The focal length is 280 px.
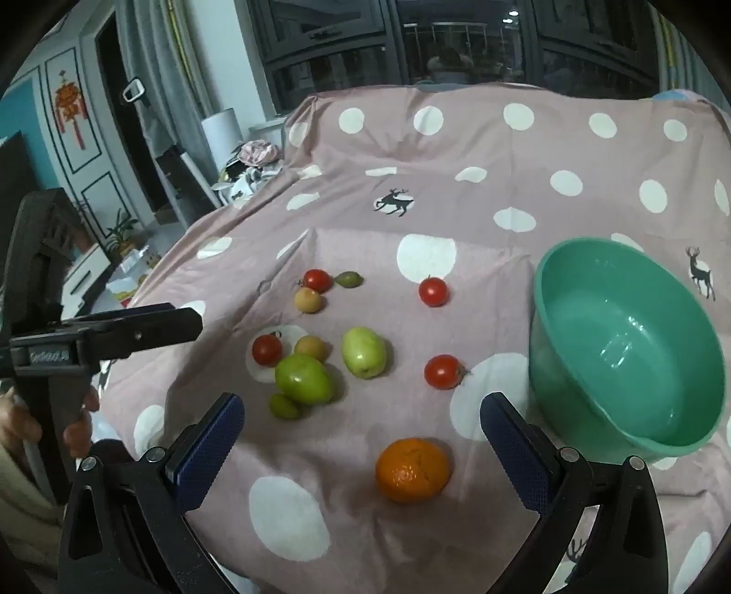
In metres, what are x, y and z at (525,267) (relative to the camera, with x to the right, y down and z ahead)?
(0.164, -0.045, 0.248)

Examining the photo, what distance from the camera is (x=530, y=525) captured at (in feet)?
0.342

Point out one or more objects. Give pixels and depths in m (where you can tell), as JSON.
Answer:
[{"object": "empty green bowl", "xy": [627, 347]}, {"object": "orange", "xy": [414, 469], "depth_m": 0.138}]

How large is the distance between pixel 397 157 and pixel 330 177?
16.5 centimetres

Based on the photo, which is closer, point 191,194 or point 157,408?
point 157,408

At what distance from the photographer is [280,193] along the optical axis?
57.3 centimetres

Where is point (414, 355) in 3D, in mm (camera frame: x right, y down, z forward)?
(44, 37, 240)

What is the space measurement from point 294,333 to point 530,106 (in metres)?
0.641

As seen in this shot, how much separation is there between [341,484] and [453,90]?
2.321 feet

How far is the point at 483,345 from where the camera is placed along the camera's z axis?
0.216 m

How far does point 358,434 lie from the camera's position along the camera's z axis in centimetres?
19.8

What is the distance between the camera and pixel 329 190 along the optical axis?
52.5 cm

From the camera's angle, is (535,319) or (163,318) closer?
(163,318)

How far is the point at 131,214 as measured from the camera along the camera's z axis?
1688mm

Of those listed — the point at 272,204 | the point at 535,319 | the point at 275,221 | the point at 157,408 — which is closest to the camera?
the point at 535,319

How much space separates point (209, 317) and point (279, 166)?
0.587 meters

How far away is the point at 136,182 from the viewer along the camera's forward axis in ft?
5.415

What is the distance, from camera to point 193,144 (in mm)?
1108
